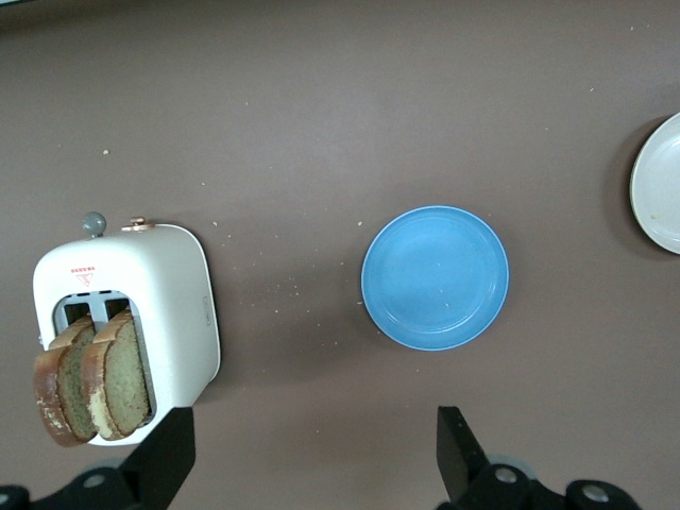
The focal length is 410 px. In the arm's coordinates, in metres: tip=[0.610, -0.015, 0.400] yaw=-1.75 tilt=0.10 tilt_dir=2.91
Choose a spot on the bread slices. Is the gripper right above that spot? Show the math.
Bread slices: pixel (95, 378)
Going straight down, the gripper lands at: (337, 249)
Error right in the image ≈ -0.207 m
Error up in the image ≈ -0.070 m
Image right, in the arm's axes = (cos(yaw), sin(yaw)) = (cos(-1.75), sin(-1.75)) = (-0.178, -0.984)
Image up, in the arm's axes = (-sin(yaw), cos(yaw)) = (0.984, -0.178)
Move = error right × image right + error up × image up = -0.207 × (-0.178, -0.984) + (-0.070) × (0.984, -0.178) = (-0.032, 0.216) m
New position = tip + move = (0.610, -0.015) + (-0.032, 0.216) = (0.578, 0.201) m
Distance to move = √((-0.032)² + 0.216²) = 0.218 m
Lined up (within 0.02 m)? 0.218 ≥ 0.02, so no
